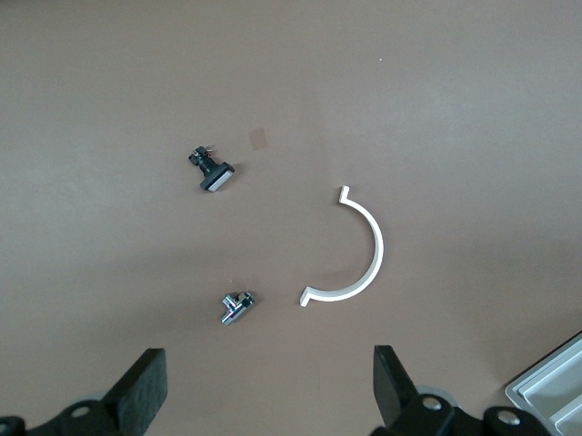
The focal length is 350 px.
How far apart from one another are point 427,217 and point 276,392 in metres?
0.372

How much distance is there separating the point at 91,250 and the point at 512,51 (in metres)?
0.702

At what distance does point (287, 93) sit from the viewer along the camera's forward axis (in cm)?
51.9

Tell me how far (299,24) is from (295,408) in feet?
1.962

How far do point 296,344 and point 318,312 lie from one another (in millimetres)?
65

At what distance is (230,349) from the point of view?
56.6 cm

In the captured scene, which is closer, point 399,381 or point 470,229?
point 399,381

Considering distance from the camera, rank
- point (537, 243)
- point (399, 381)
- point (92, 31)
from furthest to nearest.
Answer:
point (537, 243)
point (92, 31)
point (399, 381)

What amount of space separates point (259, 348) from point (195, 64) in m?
0.448

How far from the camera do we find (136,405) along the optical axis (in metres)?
0.122

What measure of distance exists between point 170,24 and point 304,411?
63.5cm

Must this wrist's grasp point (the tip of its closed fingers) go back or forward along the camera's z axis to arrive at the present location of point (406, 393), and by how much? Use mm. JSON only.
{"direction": "back", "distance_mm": 50}

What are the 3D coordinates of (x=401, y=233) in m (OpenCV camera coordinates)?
(0.166, 0.018, 0.543)

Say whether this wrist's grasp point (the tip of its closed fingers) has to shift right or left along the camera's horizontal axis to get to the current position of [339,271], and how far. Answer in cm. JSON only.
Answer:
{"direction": "right", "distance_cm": 8.2}

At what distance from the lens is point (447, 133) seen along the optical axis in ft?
1.721

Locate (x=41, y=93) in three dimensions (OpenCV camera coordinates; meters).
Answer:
(-0.376, -0.192, 0.520)

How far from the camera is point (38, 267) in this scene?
552 mm

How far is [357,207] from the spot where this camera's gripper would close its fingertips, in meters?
0.384

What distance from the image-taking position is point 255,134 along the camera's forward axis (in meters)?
0.526

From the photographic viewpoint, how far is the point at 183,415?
581 mm

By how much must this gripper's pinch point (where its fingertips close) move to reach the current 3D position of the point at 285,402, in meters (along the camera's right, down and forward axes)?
(-0.004, 0.236, 0.413)

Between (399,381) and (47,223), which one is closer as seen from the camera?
(399,381)

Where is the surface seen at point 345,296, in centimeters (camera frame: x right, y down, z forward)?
(7.9, 11.4, 54.0)

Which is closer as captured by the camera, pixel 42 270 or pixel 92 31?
pixel 92 31

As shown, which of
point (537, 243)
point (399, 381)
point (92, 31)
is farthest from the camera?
point (537, 243)

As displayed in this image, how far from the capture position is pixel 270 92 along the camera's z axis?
1.702ft

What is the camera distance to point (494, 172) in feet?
1.741
